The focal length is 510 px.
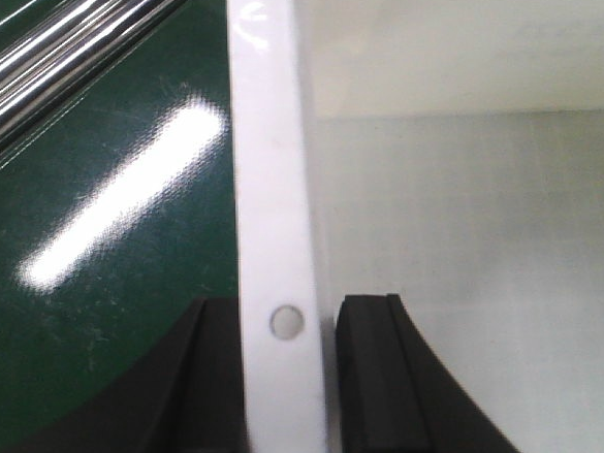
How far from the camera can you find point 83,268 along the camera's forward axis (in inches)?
15.55

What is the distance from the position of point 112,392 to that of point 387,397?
1.65 inches

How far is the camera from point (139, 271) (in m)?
0.40

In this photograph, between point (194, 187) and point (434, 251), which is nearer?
point (434, 251)

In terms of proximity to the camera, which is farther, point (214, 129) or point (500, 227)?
point (214, 129)

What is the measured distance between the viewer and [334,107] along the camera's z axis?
0.980ft

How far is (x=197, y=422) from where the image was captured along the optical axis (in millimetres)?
78

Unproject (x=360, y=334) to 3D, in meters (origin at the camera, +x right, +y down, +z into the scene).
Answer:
(0.011, 0.020, 0.094)

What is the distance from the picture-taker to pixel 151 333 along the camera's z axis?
0.39 meters

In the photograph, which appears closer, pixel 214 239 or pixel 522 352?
pixel 522 352

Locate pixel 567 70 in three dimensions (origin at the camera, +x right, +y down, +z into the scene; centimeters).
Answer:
(14.8, -8.7, 28.4)

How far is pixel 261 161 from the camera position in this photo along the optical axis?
102mm

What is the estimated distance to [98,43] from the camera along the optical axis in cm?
44.6

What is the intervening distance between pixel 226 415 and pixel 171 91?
1.343 feet

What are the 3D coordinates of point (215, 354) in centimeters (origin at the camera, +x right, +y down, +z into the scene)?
(-1.5, 2.3, 9.2)

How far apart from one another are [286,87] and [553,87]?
0.25 m

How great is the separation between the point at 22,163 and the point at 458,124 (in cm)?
34.3

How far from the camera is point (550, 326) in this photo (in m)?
0.30

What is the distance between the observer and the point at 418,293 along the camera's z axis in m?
0.28

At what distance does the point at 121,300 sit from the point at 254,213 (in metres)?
0.32

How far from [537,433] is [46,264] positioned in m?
0.35
